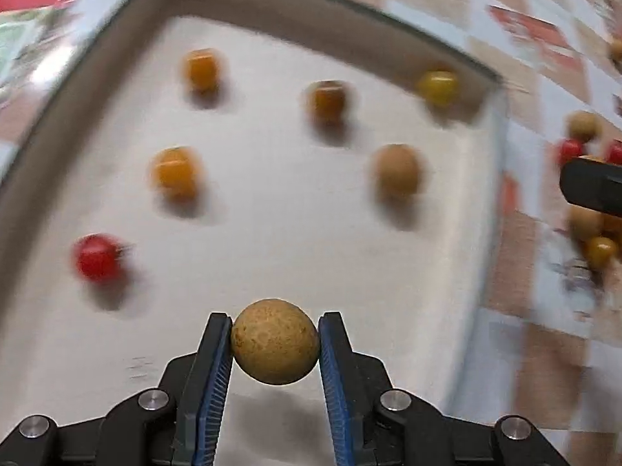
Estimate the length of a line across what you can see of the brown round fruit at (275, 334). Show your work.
Real size ≈ 2.5 cm
Edges: (275, 299), (275, 384)
Size in the image = 384 − 299 = 85 px
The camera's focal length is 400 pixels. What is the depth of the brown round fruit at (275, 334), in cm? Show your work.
Depth = focal length × real size / size in the image = 400 × 2.5 / 85 = 11.8 cm
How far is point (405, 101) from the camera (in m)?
0.214
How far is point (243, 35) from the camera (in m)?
0.212
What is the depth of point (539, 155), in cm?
22.4
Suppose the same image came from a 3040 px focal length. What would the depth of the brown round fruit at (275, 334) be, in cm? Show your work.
Depth = focal length × real size / size in the image = 3040 × 2.5 / 85 = 89.4 cm
